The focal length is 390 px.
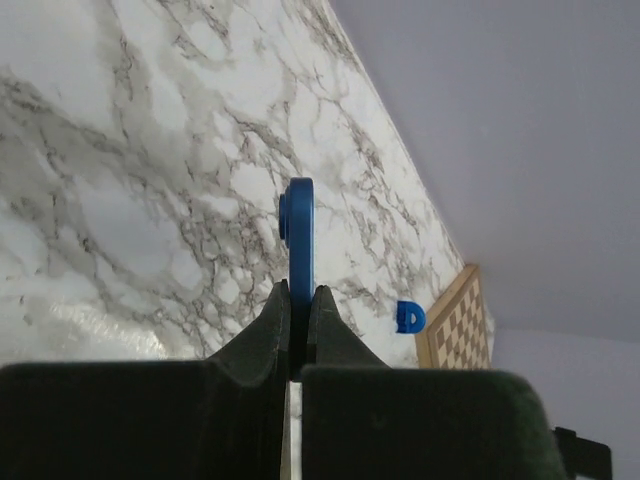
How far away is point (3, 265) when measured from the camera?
0.699ft

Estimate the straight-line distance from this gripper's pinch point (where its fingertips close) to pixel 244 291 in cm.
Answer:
21.0

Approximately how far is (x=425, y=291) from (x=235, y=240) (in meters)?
0.41

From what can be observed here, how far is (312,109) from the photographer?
428mm

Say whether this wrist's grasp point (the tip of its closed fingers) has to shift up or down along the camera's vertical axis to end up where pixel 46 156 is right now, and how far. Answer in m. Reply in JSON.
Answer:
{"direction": "up", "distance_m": 0.071}

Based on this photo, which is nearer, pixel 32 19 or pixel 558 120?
pixel 32 19

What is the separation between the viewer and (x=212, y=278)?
32.2 cm

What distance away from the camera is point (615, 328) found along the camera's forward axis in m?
0.85

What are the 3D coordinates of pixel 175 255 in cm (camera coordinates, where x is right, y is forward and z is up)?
(-11.1, 29.6, -0.8)

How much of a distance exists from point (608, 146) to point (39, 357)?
623 mm

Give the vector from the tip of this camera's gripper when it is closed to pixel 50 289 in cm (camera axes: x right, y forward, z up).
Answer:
(-15.5, 8.1, -0.8)

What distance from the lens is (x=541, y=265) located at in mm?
750

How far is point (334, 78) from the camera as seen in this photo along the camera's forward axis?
46.2 cm

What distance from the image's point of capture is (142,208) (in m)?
0.28

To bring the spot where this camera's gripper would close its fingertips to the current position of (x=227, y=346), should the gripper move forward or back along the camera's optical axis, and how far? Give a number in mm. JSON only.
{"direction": "back", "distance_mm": 61}

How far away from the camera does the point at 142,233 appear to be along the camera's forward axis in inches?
10.85

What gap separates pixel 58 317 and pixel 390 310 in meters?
0.42

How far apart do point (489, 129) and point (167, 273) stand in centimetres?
45.9

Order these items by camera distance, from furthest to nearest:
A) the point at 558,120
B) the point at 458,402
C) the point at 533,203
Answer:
the point at 533,203
the point at 558,120
the point at 458,402

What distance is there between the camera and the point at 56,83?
0.23 m

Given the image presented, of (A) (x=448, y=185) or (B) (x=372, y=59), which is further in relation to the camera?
(A) (x=448, y=185)

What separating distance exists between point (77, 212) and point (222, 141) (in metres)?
0.13

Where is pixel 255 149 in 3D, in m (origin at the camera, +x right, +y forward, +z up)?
(-0.062, 0.361, 0.088)

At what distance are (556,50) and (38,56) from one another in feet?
1.56

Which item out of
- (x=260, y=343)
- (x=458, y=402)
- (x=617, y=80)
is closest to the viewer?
(x=458, y=402)

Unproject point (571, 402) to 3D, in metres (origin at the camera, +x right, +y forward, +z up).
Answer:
(0.560, 0.872, -0.355)
